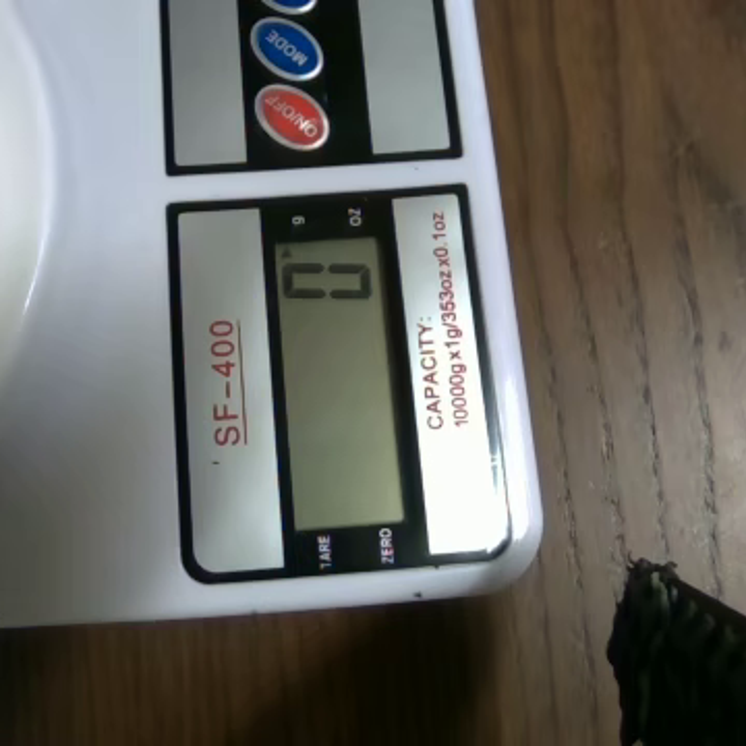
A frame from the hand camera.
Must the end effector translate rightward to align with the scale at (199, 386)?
no
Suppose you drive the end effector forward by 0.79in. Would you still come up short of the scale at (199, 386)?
yes
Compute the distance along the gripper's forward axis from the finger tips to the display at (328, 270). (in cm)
I'd say 5.0cm.
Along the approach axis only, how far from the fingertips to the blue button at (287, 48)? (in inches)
About 3.1in.
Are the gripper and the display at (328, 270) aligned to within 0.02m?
no
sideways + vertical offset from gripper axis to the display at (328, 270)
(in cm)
The gripper should go 0.5cm right and 3.4cm up.
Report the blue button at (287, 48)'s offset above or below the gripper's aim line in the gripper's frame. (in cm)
Go 7.2cm up.
